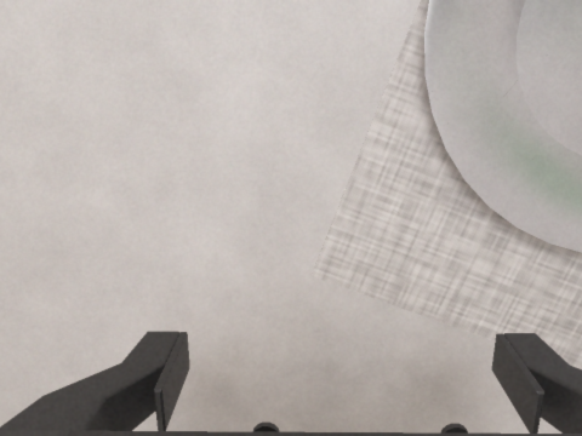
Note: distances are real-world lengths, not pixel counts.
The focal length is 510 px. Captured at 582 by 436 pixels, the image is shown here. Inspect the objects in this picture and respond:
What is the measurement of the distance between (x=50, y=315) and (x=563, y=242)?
0.927 feet

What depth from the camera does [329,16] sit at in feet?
0.794

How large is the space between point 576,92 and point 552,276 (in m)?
0.096

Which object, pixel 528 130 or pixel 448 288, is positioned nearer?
pixel 528 130

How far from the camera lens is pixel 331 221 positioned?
27.0 centimetres

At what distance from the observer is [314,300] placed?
0.283 metres

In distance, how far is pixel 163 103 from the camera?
25.9 centimetres

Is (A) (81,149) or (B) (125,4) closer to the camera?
(B) (125,4)

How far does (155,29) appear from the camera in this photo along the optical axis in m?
0.249

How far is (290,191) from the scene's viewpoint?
267 millimetres

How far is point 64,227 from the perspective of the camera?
281 millimetres

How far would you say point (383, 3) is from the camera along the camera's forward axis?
239 mm

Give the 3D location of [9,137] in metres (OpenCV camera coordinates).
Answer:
(-0.148, -0.042, 0.270)

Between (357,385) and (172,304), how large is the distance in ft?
0.384

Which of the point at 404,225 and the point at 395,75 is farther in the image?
the point at 404,225

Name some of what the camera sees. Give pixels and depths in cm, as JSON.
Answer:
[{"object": "plate", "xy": [570, 116], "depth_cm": 24.2}]

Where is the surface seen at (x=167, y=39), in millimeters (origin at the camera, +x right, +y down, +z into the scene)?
(-60, -88, 250)

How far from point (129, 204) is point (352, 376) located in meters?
0.160
